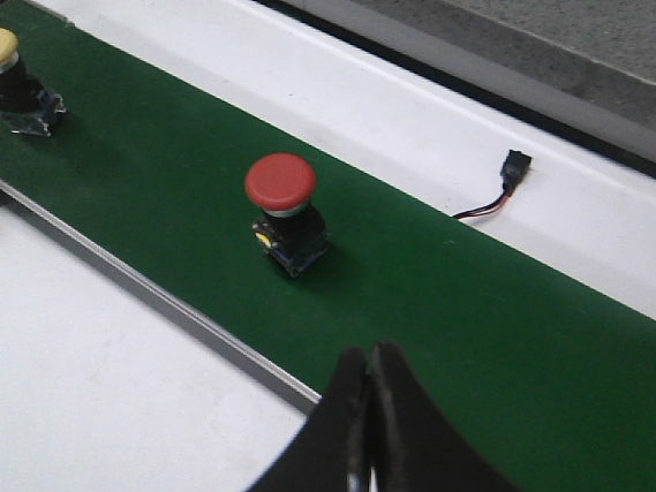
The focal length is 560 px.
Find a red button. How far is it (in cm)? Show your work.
Pixel: (280, 181)
Edge pixels: (246, 182), (316, 182)
Size in pixels = 316 - 246 = 70 px
Real size ≈ 3.7 cm
Depth = focal length · real size / size in pixels = 560 · 3.7 / 70 = 29.6 cm
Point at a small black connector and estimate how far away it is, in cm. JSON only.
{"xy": [515, 166], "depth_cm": 46.7}
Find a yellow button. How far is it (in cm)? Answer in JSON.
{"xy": [8, 42], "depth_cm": 38.1}
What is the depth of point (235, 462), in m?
0.352
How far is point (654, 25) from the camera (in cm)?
44.2
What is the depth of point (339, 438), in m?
0.079
